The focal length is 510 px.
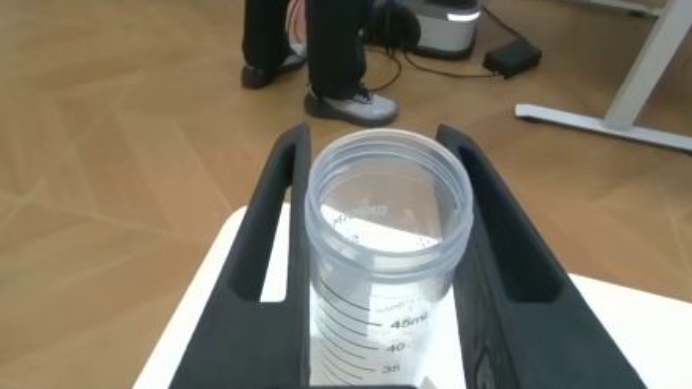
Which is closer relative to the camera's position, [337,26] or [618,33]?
[337,26]

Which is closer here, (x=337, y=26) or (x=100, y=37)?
(x=337, y=26)

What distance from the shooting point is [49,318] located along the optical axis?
1.02 metres

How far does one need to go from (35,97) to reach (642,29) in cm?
227.4

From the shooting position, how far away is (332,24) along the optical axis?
4.072 feet

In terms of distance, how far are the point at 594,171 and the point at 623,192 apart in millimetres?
92

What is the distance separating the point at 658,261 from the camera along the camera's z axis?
1.25 meters

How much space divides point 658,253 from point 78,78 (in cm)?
170.5

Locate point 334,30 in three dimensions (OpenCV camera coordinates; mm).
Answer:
(-30, -409, 1253)

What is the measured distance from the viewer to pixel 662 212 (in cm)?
136.6

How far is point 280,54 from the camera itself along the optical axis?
5.000ft

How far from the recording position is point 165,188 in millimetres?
1274

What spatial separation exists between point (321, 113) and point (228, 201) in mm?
407

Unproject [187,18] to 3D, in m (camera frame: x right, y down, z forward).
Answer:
(-0.597, -0.662, 1.860)

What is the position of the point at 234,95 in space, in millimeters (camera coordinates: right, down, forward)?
(-346, -307, 1560)

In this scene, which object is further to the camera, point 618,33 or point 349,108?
point 618,33

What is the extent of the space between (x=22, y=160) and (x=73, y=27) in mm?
688

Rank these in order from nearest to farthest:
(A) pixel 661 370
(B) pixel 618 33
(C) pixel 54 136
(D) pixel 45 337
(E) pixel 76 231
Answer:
(A) pixel 661 370, (D) pixel 45 337, (E) pixel 76 231, (C) pixel 54 136, (B) pixel 618 33

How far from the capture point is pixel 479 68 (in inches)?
69.59

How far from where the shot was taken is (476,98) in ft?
5.39

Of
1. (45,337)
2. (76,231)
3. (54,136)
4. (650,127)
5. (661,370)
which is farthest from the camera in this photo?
(650,127)

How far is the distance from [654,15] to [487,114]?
1.20 metres

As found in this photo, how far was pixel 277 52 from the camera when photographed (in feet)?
4.96
